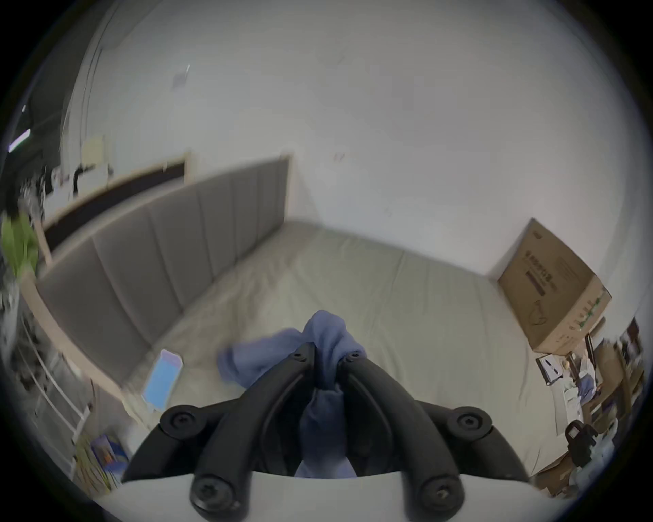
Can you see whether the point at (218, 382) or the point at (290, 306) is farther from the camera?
the point at (290, 306)

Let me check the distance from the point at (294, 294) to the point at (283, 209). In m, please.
0.593 metres

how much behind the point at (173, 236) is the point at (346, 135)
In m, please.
0.449 metres

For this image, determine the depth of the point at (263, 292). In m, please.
0.640 metres

